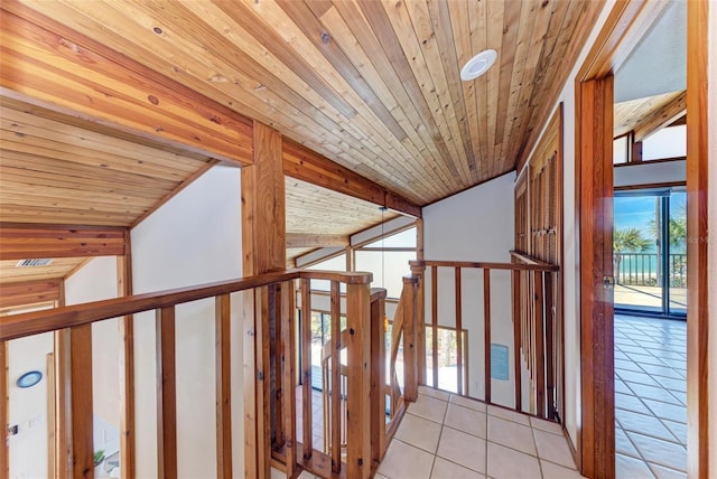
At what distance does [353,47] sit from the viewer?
1192 mm

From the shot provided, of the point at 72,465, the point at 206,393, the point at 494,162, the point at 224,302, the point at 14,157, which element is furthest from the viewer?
the point at 494,162

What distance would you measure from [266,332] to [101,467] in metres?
4.48

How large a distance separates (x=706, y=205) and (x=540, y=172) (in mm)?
2040

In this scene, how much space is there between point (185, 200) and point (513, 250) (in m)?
4.50

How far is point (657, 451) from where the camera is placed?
1.41 m

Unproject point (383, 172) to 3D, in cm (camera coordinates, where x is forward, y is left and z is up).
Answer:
(294, -27, 71)

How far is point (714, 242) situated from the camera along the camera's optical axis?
0.59m

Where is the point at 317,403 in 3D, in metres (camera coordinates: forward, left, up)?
(5.32, 0.79, -3.18)

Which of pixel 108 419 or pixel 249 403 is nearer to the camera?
pixel 249 403

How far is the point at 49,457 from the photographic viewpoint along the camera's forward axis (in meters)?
3.17

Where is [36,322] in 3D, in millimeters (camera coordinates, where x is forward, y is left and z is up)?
(631, 740, -192)

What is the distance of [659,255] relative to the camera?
4.23 metres

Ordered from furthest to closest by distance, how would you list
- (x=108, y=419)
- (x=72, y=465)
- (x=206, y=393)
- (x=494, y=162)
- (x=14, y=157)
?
(x=494, y=162) > (x=108, y=419) > (x=206, y=393) > (x=14, y=157) > (x=72, y=465)

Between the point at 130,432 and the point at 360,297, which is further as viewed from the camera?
the point at 130,432

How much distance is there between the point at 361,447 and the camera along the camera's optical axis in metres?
1.24

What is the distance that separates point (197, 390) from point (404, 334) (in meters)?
1.54

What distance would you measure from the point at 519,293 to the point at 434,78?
89.5 inches

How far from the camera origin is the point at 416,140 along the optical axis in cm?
228

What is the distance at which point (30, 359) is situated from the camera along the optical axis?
10.2 feet

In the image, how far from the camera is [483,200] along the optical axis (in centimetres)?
492

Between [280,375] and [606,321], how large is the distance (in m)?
1.73

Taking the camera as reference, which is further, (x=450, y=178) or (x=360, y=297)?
(x=450, y=178)
